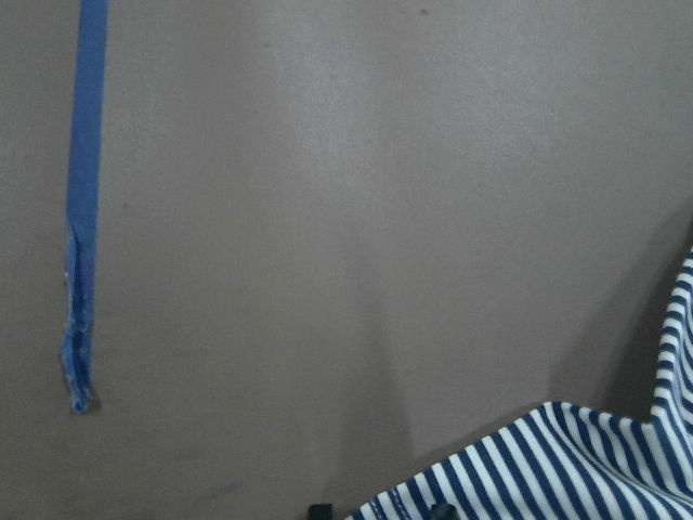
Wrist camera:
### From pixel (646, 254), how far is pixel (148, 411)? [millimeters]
Roughly 181 mm in a straight line.

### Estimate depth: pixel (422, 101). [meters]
Maybe 0.187 m.

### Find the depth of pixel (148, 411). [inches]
About 6.2 in.

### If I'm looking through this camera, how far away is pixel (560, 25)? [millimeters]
Approximately 199 mm.

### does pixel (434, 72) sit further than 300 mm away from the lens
No.

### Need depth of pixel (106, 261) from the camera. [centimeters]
The camera is 16.5 cm from pixel (106, 261).

